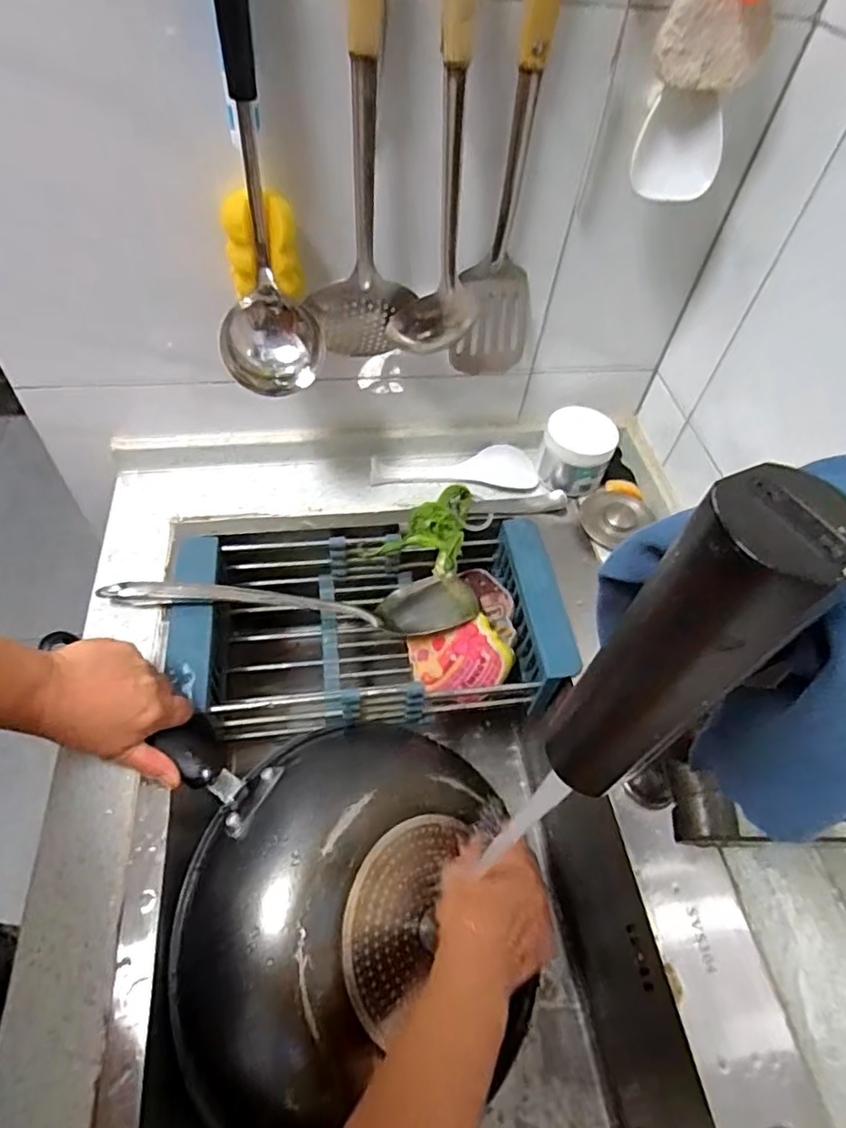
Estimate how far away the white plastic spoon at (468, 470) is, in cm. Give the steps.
Opposite edges: (370, 462), (536, 469)
Physical size across the view ≈ 19.6 cm
Apparent size = sqrt((536 - 370)^2 + (469 - 462)^2) = 166 px
Focal length ≈ 600 px
Depth = focal length * physical size / apparent size = 600 * 19.6 / 166 = 70.8 cm
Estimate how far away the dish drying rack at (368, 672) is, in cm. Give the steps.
Opposite edges: (165, 641), (569, 617)
Physical size across the view ≈ 42.3 cm
Apparent size = sqrt((569 - 165)^2 + (641 - 617)^2) = 405 px
Depth = focal length * physical size / apparent size = 600 * 42.3 / 405 = 62.7 cm
